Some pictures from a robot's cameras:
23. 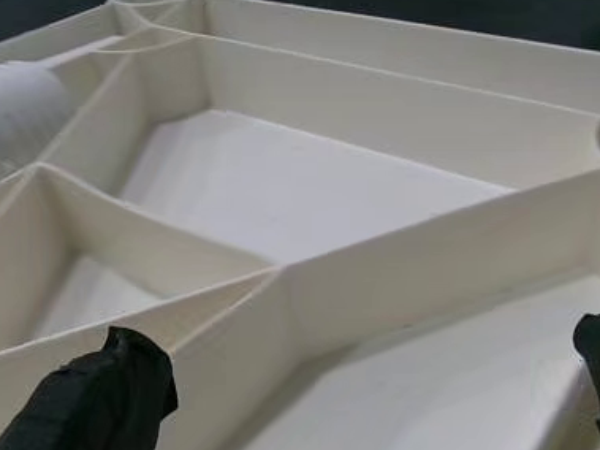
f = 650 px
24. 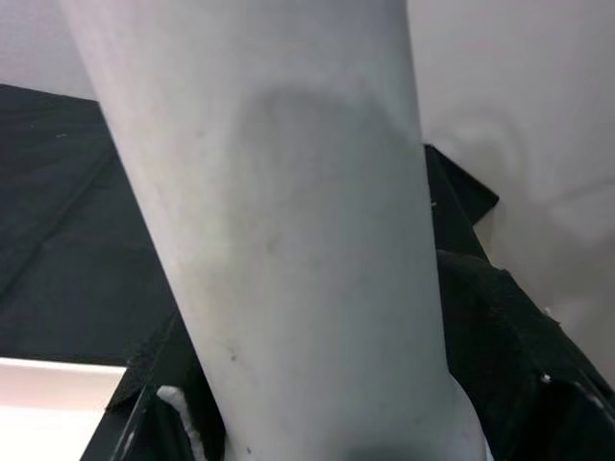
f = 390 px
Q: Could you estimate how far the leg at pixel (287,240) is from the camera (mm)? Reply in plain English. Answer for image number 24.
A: It's roughly 51 millimeters from the lens.
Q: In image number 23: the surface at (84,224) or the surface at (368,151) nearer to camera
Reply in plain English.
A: The surface at (84,224), it seems.
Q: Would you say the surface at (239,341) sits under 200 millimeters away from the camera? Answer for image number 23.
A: Yes
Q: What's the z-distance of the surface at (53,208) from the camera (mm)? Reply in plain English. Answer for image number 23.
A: The surface at (53,208) sits about 212 millimeters away.
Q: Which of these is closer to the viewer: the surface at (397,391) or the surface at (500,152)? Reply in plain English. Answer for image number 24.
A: The surface at (397,391) is nearer.
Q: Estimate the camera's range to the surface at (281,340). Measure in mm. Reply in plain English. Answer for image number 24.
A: Depth: 53 millimeters.
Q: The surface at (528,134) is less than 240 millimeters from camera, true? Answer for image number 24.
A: No
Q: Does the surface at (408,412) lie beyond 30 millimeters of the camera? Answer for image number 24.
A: Yes
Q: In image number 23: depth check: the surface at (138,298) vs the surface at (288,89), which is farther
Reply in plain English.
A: the surface at (288,89)
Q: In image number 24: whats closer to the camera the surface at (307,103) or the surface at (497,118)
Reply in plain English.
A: It's the surface at (307,103).
